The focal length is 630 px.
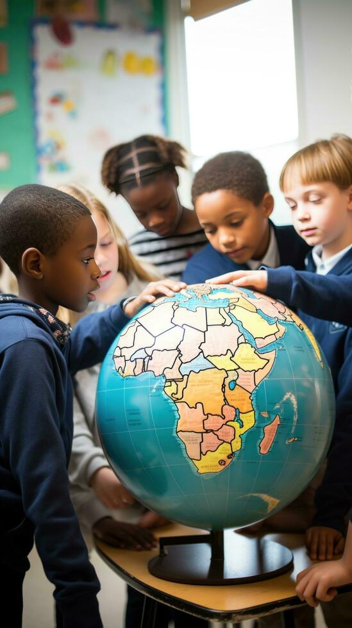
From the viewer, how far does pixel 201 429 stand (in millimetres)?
1131

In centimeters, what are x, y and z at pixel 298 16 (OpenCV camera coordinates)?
(33, -81, 171)

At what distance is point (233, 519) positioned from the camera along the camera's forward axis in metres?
1.22

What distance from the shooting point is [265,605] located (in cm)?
112

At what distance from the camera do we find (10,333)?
3.86ft

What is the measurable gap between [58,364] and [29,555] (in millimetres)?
1634

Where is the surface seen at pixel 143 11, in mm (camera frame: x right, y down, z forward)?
(-105, -972, 2023)

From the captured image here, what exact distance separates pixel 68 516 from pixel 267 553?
45 centimetres

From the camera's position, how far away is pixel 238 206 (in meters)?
1.56

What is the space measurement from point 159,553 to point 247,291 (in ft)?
1.97

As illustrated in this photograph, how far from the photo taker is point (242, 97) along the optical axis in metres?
1.79

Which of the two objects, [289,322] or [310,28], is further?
[310,28]

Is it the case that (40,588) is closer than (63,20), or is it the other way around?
(63,20)

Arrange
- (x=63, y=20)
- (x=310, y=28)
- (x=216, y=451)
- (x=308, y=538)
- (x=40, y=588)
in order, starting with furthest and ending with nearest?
1. (x=40, y=588)
2. (x=63, y=20)
3. (x=310, y=28)
4. (x=308, y=538)
5. (x=216, y=451)

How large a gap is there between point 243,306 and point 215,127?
81cm

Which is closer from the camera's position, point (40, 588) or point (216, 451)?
point (216, 451)

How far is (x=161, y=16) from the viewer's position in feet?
6.39

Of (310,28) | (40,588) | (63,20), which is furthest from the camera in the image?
(40,588)

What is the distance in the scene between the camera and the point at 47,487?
112cm

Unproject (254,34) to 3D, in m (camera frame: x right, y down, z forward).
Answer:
(0.22, -0.77, 1.74)

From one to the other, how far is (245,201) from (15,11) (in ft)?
3.53

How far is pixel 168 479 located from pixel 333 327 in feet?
2.03

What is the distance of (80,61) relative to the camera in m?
2.09
